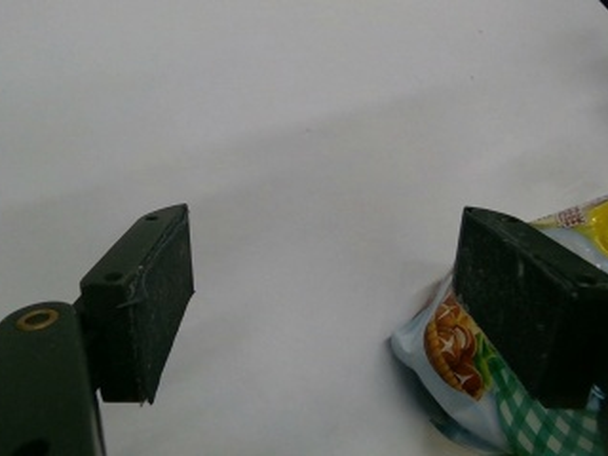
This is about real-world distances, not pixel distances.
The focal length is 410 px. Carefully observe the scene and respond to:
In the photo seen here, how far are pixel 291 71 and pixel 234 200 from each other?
104 millimetres

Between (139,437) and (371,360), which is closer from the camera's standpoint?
(139,437)

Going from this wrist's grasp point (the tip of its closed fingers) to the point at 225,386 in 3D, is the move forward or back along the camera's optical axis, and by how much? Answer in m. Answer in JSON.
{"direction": "forward", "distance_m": 0.048}

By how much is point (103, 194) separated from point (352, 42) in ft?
0.673

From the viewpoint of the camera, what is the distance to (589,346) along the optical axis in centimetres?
7.2

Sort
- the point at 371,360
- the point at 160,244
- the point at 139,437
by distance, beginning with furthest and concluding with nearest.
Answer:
the point at 371,360, the point at 139,437, the point at 160,244

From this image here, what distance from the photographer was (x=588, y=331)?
0.071 metres

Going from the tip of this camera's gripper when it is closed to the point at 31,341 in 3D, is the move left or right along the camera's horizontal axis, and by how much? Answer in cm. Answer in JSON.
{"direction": "left", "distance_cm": 4.6}

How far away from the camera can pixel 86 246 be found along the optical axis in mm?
161

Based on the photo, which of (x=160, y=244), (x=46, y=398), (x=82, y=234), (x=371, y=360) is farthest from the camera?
(x=371, y=360)

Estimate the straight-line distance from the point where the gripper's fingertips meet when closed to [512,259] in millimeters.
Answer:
47

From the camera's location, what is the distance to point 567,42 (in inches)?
16.91

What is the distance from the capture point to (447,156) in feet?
0.910

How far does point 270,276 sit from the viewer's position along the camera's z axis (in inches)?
7.41

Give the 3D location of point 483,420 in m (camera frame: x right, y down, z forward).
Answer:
(0.065, 0.070, 0.153)

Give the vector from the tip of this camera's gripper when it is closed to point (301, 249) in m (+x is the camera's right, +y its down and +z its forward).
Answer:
(-0.006, 0.009, 0.089)

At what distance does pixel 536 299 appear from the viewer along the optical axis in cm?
7.7

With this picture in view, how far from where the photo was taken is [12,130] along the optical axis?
170 millimetres

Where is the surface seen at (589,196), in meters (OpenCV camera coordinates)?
(0.219, -0.024, 0.325)

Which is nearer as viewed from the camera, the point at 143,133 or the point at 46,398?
the point at 46,398

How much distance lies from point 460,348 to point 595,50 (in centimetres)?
44.6

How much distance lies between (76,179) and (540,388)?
17.7 cm

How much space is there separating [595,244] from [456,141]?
0.171 m

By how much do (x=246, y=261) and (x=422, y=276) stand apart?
3.89 inches

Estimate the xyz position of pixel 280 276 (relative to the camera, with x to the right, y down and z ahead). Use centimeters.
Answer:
(-1.1, 2.2, 19.0)

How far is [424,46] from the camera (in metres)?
0.326

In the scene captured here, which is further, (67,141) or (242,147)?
(242,147)
